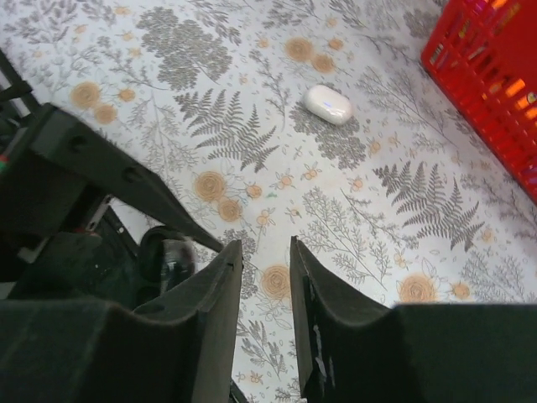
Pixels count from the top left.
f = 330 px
Compute the distance from the fingertips to the white charging case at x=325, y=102. [millimetres] Number only.
Answer:
327
